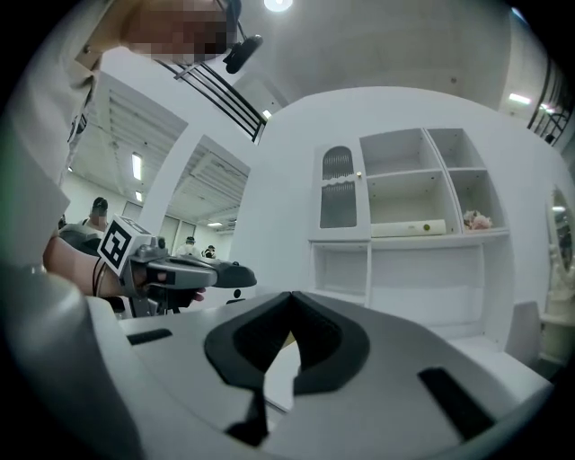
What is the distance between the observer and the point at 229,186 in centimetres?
251.4

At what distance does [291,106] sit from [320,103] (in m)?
0.634

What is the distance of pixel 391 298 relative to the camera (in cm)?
57.2

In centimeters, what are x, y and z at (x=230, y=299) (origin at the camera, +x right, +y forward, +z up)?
(-33.1, 66.1, -39.9)

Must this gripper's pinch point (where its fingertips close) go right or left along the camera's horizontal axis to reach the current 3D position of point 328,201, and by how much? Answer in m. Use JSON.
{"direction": "right", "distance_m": 0.197}

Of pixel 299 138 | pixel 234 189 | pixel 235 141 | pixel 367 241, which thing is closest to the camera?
pixel 367 241

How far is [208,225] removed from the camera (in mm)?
4934

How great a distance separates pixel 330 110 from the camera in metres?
1.222

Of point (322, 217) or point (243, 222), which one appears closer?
point (322, 217)

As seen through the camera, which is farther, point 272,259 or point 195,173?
point 195,173

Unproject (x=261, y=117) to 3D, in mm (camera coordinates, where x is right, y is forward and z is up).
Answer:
(-513, 2014, 1969)

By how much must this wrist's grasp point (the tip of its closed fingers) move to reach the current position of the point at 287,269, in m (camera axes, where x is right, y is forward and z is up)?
(-0.012, 0.866, -0.261)

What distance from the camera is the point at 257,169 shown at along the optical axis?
1619 millimetres

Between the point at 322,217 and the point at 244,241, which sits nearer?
the point at 322,217

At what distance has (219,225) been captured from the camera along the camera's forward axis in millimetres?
4681

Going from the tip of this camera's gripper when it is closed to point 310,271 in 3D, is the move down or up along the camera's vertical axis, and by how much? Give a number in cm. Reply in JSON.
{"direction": "down", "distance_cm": 16.2}

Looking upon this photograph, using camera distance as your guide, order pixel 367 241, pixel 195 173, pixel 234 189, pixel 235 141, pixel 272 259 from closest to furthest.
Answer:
pixel 367 241 < pixel 272 259 < pixel 235 141 < pixel 195 173 < pixel 234 189

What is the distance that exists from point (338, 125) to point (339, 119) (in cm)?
9.2

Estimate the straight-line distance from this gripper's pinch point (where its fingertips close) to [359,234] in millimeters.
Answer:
523

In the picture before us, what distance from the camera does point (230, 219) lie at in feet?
13.918

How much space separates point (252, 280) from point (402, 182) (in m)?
1.043

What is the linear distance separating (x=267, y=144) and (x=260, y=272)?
5.438 feet

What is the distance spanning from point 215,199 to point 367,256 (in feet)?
11.685

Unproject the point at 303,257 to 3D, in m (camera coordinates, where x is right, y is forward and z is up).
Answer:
(0.088, 0.930, -0.210)

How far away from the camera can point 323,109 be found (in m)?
1.289

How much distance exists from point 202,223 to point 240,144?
4339 millimetres

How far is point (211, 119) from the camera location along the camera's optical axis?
117.5 cm
